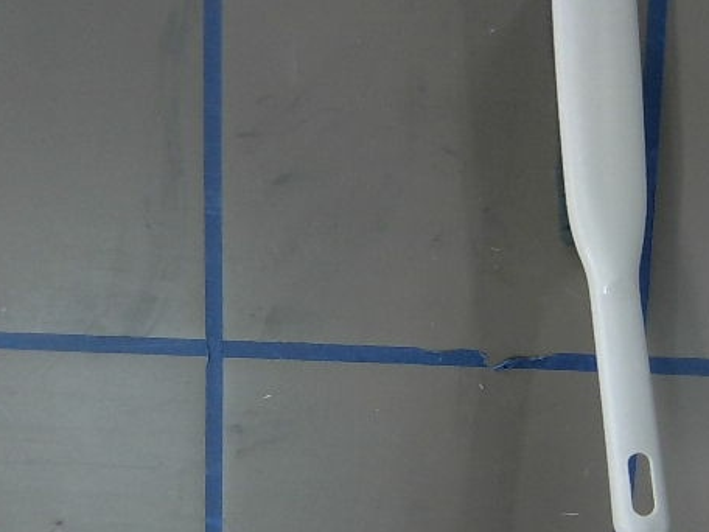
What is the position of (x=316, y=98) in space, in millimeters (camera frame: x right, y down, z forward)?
(-20, -91, 400)

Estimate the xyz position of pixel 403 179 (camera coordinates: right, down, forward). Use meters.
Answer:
(0.027, -0.048, 0.399)

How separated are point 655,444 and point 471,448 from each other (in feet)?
0.386

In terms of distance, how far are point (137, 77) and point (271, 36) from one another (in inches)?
3.04

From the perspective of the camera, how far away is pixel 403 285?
0.404 m

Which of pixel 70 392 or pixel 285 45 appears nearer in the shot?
pixel 285 45

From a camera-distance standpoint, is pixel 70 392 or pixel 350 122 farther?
pixel 70 392

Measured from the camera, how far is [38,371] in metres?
0.432

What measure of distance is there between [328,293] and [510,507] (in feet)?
0.538

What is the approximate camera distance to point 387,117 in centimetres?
39.6

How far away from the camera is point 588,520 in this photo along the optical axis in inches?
15.93

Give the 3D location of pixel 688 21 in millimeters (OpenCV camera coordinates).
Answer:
(177, -130, 372)

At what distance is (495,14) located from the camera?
385 millimetres

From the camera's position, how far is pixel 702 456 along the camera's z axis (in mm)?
394

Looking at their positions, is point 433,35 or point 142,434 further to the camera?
point 142,434

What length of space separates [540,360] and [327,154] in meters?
0.166

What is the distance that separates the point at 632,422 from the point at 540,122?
167 mm

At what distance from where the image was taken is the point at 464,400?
0.406 metres

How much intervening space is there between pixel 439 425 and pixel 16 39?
0.318m

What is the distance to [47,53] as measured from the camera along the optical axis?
1.355 ft

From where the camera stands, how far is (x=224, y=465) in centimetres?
42.5
